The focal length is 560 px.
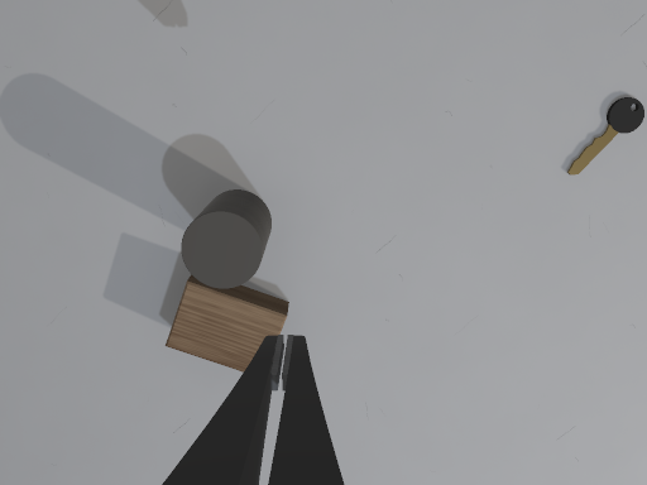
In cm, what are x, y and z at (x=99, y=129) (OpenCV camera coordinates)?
(-11.6, -5.9, 29.1)

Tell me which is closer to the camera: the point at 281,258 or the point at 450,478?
the point at 281,258

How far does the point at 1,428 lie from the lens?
337 millimetres

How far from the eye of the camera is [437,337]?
12.77 inches

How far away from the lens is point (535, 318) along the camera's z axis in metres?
0.322

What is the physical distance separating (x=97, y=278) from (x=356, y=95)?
174mm

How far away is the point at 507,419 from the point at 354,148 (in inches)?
7.43

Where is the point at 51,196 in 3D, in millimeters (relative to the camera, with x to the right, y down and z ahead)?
(-146, -25, 300)

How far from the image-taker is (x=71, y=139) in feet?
0.959

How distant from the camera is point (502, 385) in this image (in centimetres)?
33.3

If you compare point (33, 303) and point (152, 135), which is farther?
point (33, 303)

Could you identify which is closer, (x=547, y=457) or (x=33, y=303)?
(x=33, y=303)

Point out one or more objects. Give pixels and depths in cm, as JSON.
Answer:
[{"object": "key", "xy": [616, 124], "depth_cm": 29.0}, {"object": "block", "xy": [225, 322], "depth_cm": 29.7}, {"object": "cylinder", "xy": [228, 239], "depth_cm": 25.1}]

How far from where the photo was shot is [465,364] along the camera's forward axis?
0.329m

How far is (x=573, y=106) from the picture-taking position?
29.0 centimetres

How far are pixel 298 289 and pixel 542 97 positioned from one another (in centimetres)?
16.4

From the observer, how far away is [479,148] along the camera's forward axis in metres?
0.296

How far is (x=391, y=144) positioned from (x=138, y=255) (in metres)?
0.150
